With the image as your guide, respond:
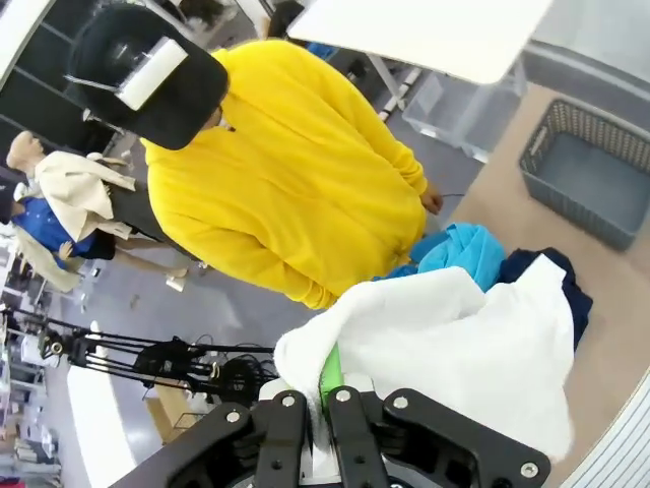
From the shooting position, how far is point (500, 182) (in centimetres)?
81.7

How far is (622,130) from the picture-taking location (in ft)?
1.839

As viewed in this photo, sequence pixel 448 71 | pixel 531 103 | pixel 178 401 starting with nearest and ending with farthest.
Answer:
pixel 531 103
pixel 448 71
pixel 178 401

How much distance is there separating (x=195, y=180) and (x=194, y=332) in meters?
2.264

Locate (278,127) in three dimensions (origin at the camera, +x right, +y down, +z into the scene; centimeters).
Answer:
(-8.7, -22.7, 67.0)

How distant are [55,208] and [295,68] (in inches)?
69.49

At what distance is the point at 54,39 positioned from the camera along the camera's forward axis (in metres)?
3.761

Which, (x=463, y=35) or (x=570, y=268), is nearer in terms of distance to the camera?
(x=570, y=268)

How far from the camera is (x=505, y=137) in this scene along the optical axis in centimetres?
84.1

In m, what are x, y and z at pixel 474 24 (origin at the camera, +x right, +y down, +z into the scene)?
(0.506, -0.749, 1.006)

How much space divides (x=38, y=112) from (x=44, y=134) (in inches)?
15.29

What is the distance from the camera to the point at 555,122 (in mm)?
707

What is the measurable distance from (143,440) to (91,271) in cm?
241.7

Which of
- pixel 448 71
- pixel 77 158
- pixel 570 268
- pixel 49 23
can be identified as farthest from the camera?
pixel 49 23

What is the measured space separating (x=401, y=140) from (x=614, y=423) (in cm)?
192.9

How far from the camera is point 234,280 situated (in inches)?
101.46

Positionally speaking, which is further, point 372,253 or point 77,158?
point 77,158

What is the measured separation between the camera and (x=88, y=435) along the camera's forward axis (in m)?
1.530

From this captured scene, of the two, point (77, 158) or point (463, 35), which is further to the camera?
point (77, 158)

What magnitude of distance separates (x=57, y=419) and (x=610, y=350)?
565.8 cm

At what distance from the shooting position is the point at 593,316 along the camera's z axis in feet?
1.987

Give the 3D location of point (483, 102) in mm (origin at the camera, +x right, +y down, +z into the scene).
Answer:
(895, -815, 1821)

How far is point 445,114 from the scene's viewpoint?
1.988 m
